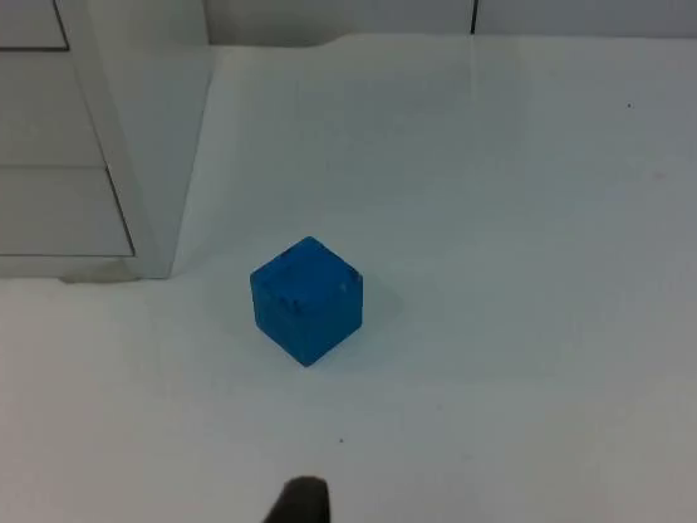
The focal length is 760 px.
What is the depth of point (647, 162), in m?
0.608
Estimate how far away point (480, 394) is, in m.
0.466
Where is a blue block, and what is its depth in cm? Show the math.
Pixel: (307, 292)
Edges: (276, 257), (340, 341)
Size in the image = sqrt((340 - 276)**2 + (341 - 257)**2) = 106 px
Actual size ~ 6.7 cm
Depth = focal length * actual size / size in the image = 760 * 6.7 / 106 = 48.0 cm
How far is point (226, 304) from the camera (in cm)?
51.2
